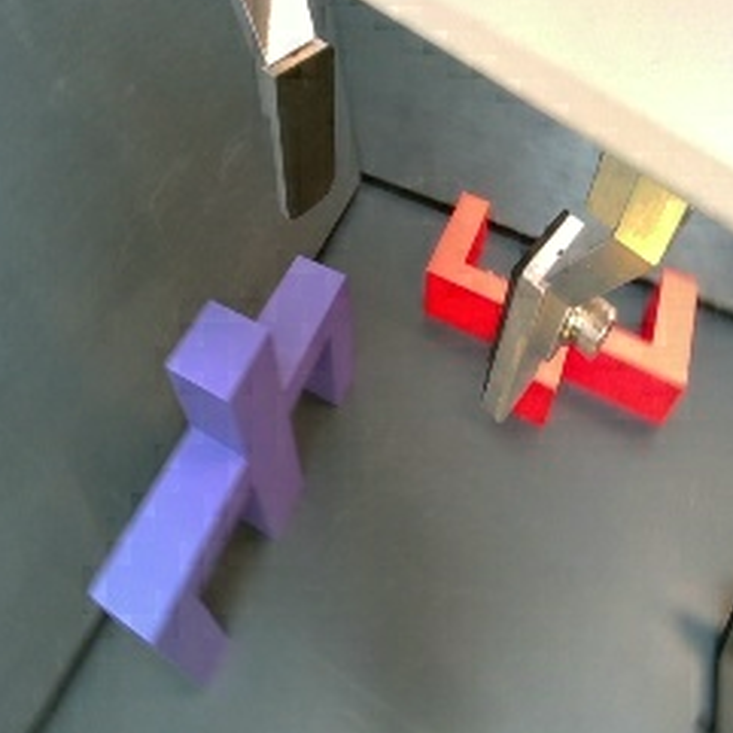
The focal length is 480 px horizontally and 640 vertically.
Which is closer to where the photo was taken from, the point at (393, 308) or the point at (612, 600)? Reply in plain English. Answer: The point at (612, 600), it seems.
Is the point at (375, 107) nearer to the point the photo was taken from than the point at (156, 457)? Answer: no
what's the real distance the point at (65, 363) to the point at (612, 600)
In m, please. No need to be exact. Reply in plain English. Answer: Close to 0.29 metres.
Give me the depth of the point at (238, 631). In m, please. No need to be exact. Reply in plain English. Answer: It's about 0.24 metres away.
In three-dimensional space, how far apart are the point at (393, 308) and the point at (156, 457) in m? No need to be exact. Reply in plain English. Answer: Somewhere around 0.17 metres.
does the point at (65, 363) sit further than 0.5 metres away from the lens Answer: no
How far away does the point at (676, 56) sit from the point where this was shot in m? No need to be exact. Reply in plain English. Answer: 0.06 metres, roughly.
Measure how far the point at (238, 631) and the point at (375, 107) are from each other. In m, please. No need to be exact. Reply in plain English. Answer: Close to 0.31 metres.
